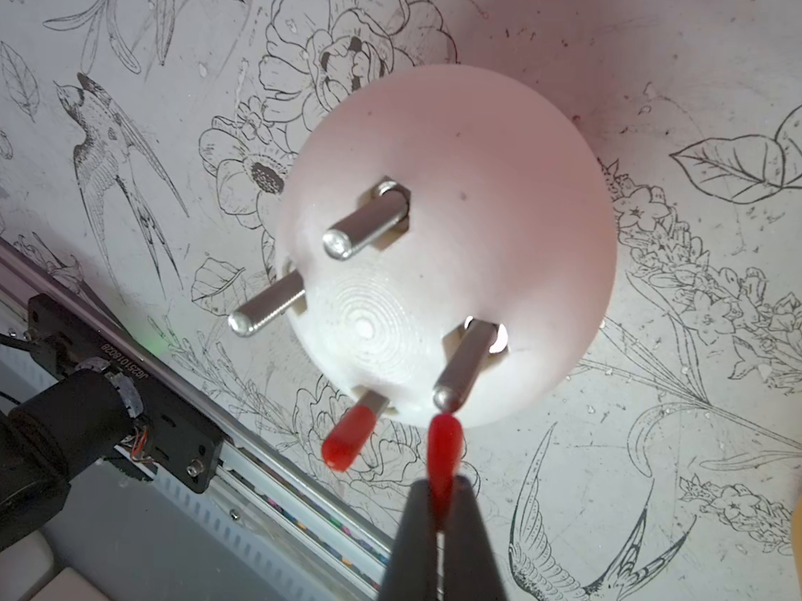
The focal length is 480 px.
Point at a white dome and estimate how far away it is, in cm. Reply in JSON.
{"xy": [454, 163], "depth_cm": 12.3}
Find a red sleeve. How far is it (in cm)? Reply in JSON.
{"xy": [351, 437], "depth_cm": 12.8}
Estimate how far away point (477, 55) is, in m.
0.211
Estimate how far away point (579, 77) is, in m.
0.199
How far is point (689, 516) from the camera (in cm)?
24.4
